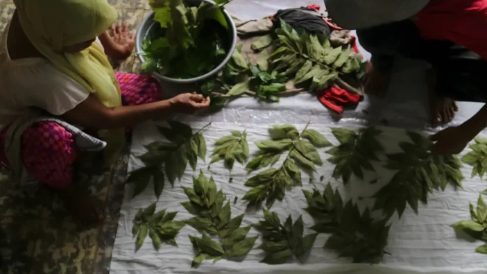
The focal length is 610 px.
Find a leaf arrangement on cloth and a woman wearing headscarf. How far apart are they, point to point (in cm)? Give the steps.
Leaf arrangement on cloth: at (215, 223), depth ≈ 193.7 cm
Woman wearing headscarf: at (64, 83), depth ≈ 167.9 cm
Offset across the image ≈ 58.1 cm
Depth offset = 193.7 - 167.9 = 25.8 cm
Distance = sqrt(offset across the image^2 + depth offset^2) = sqrt(58.1^2 + 25.8^2) = 63.6 cm
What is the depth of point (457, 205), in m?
2.002
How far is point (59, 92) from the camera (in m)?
1.678
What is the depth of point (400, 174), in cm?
202.4
